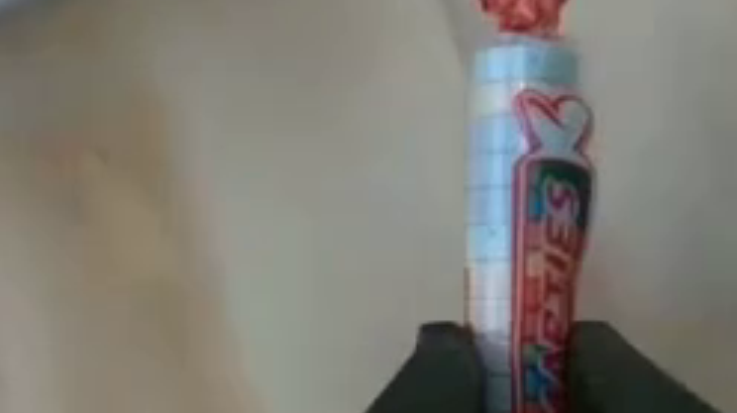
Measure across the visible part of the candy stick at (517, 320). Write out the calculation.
True size ≈ 1.1 cm
Opposite edges: (468, 320), (569, 320)
Size in the image = 569 - 468 = 101 px
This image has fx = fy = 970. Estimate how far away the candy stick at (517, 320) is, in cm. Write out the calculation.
Distance from the camera = focal length · true size / size in the image = 970 · 1.1 / 101 = 10.6 cm
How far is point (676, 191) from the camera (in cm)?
12.9
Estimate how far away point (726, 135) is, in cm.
12.9
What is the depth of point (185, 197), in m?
0.14
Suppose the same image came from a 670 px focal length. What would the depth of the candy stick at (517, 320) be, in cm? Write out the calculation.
Distance from the camera = focal length · true size / size in the image = 670 · 1.1 / 101 = 7.3 cm
